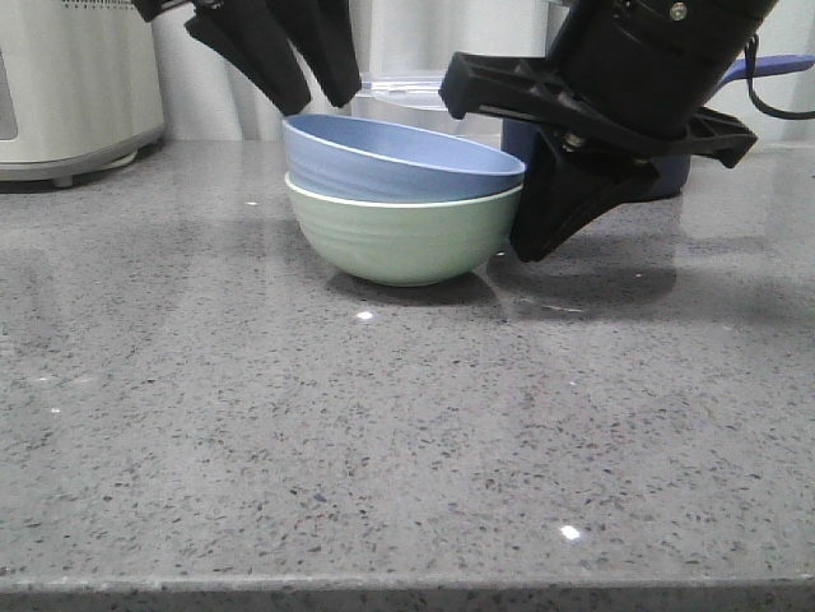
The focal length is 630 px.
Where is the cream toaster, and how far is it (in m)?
(80, 92), 0.517 m
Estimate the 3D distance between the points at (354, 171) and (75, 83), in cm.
35.6
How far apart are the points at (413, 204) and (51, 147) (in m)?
0.368
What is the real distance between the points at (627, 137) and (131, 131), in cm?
51.1
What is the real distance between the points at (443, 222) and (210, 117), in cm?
53.8
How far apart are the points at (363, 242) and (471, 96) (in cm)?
9.3
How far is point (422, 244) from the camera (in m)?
0.301
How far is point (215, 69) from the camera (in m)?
0.722
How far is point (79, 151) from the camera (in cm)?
52.3
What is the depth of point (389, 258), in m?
0.307
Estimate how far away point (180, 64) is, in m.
0.710
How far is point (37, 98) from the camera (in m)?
0.489
